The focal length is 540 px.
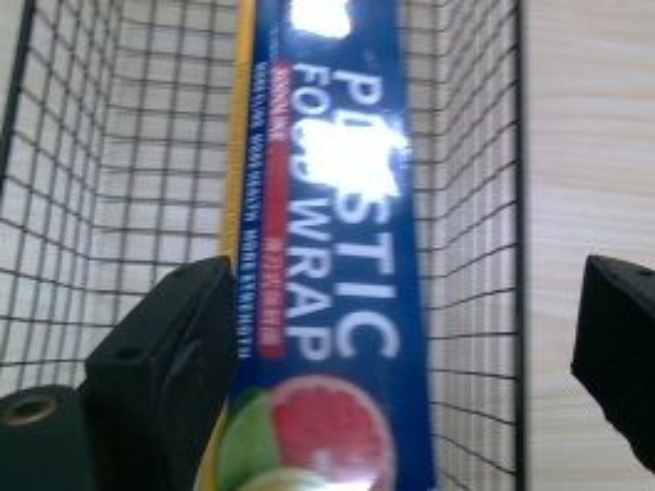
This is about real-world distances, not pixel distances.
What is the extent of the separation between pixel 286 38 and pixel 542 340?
0.165 metres

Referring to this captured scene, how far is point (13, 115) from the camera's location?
0.511 feet

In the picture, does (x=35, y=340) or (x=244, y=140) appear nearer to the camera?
(x=244, y=140)

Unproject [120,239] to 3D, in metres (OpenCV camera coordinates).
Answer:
(-0.084, -0.002, 0.223)

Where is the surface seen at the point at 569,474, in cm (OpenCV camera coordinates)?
(10.4, 9.8, 22.3)

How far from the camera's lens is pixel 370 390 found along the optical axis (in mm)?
119

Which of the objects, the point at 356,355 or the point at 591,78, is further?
the point at 591,78

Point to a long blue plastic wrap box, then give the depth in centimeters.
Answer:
[336, 271], 12.8 centimeters

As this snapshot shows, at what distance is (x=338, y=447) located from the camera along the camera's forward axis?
11.4 centimetres

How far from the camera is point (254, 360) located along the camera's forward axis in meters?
0.117

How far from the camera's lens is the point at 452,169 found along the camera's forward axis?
0.242m

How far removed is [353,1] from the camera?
6.51 inches

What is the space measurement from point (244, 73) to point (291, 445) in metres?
0.099

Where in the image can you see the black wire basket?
(78, 145)

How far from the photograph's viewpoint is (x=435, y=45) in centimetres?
25.3

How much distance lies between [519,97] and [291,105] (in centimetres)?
7.2

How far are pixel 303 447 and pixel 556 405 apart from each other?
15.7 cm

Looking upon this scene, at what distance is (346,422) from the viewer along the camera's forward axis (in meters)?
0.116

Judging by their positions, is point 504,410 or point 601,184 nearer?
point 504,410
